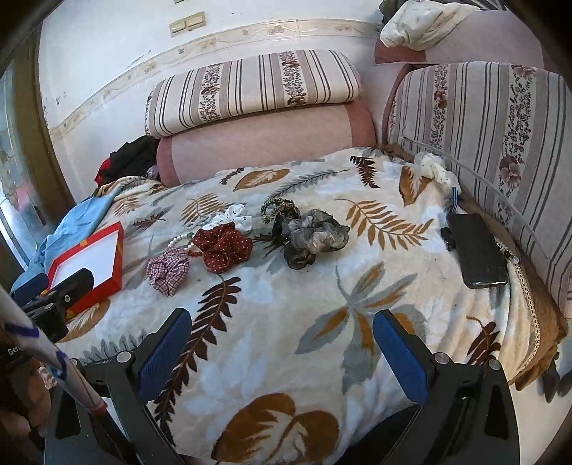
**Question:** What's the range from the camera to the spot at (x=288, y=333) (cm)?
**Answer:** About 22.6 cm.

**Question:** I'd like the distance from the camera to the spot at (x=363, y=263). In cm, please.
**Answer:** About 28.5 cm.

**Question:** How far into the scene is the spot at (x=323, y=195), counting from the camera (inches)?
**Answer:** About 17.3 in.

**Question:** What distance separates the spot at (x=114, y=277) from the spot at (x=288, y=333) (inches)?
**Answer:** About 12.2 in.

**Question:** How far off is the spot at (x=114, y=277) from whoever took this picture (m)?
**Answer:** About 0.300 m.

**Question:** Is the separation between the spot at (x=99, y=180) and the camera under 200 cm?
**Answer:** Yes.

